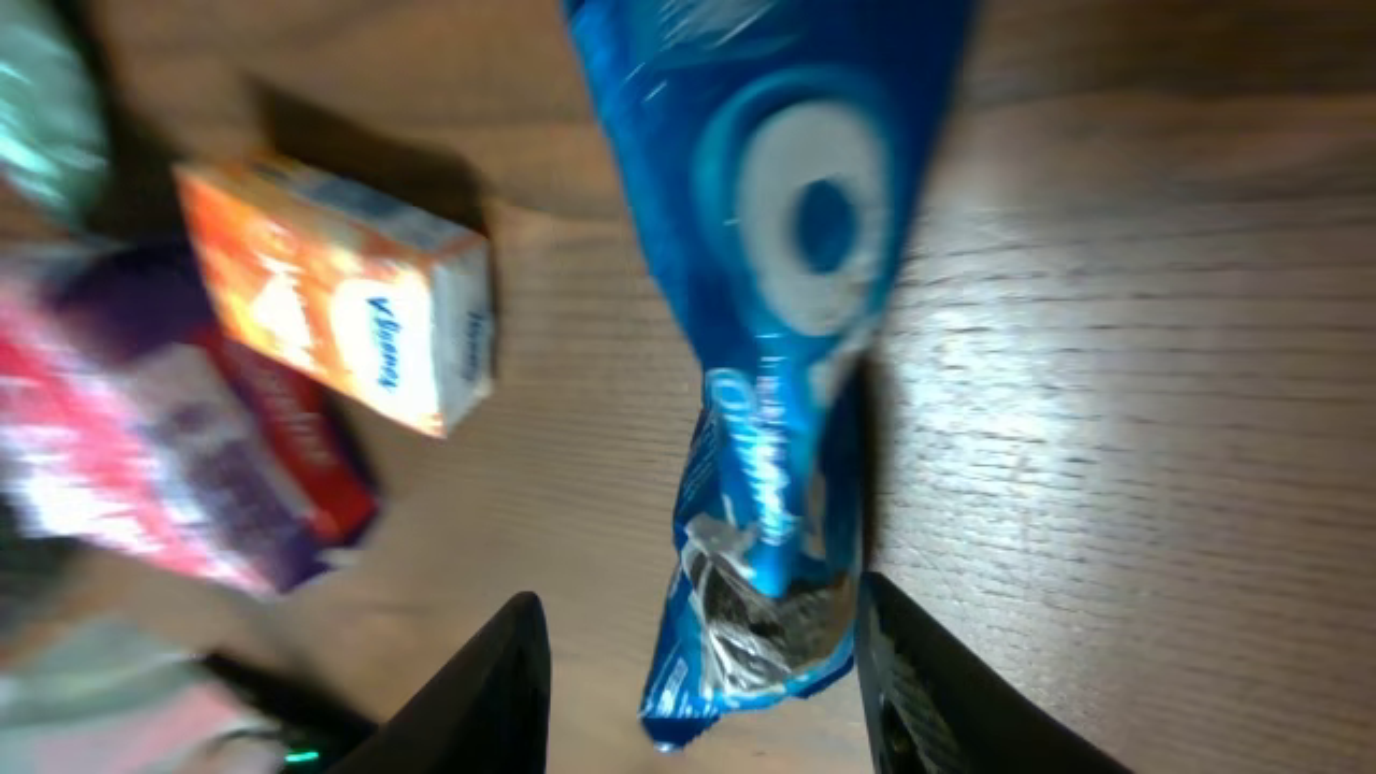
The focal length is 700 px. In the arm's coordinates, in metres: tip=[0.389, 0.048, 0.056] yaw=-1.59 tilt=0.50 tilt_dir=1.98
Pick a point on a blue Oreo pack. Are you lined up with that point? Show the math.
Blue Oreo pack: at (770, 97)
Where the gripper would land: (752, 513)
Error right in the picture ~ -0.003 m
Error up in the picture ~ 0.064 m
Picture right, in the arm's axes = (cos(yaw), sin(yaw)) = (cos(-1.59), sin(-1.59)) = (-0.019, -1.000)
Picture up, in the arm's axes = (-sin(yaw), cos(yaw)) = (1.000, -0.019)
Move = error right * picture right + error up * picture up = -0.003 * (-0.019, -1.000) + 0.064 * (1.000, -0.019) = (0.064, 0.002) m
Target = tip + move = (0.389, 0.048) + (0.064, 0.002) = (0.453, 0.050) m
Length of the move = sqrt(0.064**2 + 0.002**2) = 0.064 m
Lined up (within 0.02 m)? 0.064 >= 0.02, so no
